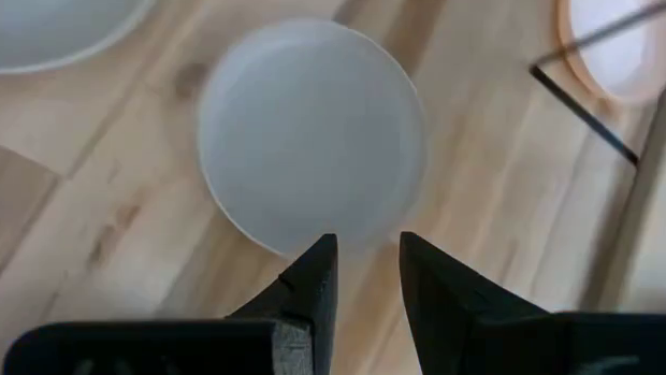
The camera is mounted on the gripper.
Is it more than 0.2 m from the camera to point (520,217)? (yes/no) Yes.
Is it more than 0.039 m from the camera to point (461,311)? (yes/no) Yes.
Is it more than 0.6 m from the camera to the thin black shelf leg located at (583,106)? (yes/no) No.
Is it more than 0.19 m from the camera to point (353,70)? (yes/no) Yes.
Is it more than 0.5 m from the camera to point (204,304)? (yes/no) No.
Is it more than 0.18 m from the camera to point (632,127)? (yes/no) Yes.
